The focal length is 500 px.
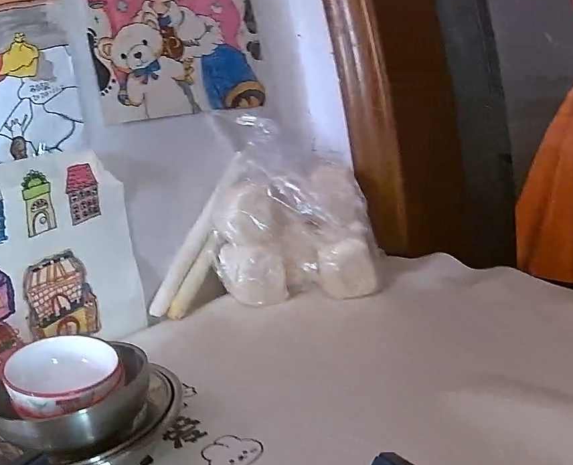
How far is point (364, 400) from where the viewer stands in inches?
14.33

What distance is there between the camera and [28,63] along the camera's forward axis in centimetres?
45.5

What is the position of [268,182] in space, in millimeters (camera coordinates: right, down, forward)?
(-19, -57, 565)

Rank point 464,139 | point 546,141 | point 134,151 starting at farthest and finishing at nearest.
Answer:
point 464,139, point 546,141, point 134,151

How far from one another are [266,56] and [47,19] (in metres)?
0.330

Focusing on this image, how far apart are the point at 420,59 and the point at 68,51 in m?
0.529

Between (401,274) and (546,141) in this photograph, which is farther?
(546,141)

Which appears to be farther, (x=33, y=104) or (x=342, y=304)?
(x=342, y=304)

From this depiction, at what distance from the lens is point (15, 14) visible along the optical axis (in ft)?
1.442

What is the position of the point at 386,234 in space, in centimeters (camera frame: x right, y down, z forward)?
(15.0, 0.0, 73.6)

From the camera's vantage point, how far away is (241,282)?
0.583 meters

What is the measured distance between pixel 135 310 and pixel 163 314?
0.118 ft

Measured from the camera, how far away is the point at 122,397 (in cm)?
29.5

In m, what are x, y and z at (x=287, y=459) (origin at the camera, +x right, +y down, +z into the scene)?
(0.003, 0.147, 0.301)

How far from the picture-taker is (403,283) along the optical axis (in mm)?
610

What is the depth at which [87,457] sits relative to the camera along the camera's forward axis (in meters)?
0.280

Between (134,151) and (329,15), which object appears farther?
(329,15)

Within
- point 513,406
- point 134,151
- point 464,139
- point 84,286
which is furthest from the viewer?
point 464,139

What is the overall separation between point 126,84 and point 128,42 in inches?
2.18

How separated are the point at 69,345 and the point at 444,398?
29.5 centimetres

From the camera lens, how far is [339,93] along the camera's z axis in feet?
2.402

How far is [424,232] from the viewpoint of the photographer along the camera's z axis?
75.9 cm

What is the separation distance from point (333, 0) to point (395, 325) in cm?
47.6
